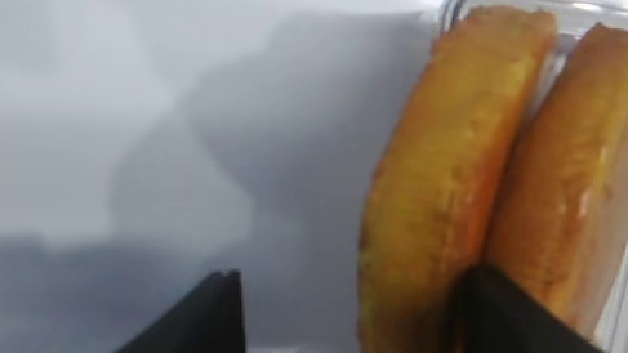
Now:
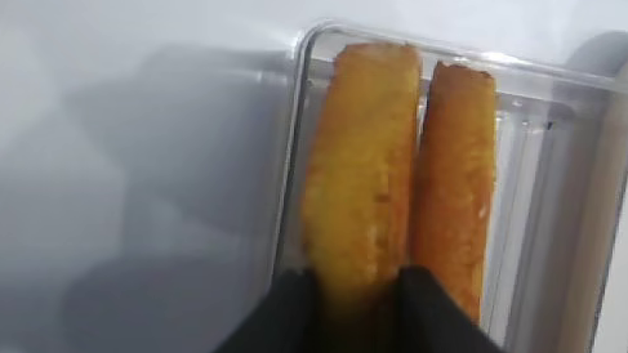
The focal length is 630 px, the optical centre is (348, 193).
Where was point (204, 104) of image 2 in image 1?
[340, 74]
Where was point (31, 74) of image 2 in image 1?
[171, 48]
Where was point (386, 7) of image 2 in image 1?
out of view
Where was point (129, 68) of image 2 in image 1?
[265, 39]
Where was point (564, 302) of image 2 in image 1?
out of view
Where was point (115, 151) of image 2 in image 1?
[252, 125]
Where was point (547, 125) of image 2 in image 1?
out of view
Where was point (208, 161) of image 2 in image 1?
[343, 134]
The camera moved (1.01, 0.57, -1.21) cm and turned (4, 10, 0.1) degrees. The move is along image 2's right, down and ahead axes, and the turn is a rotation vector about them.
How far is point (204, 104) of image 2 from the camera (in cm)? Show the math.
Same point in image 1: (340, 74)
Lens distortion: small
Corrected for the turn = (340, 74) rotated by (-4, -10, -0.1) degrees = (229, 118)
Parallax in x = 229 − 204 = 25 px
Pixels from centre = 229 − 348 = -119 px
Depth = (focal length × move right − pixels from centre × move ahead) ÷ parallax = (630 × 1.01 − (-119) × (-1.21)) ÷ 25 = (636.3 − 143.99) ÷ 25 = 492.31 ÷ 25 = 19.7 cm
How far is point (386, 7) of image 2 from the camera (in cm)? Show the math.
Same point in image 1: out of view, so can't triangulate
Depth ≈ 21.6 cm
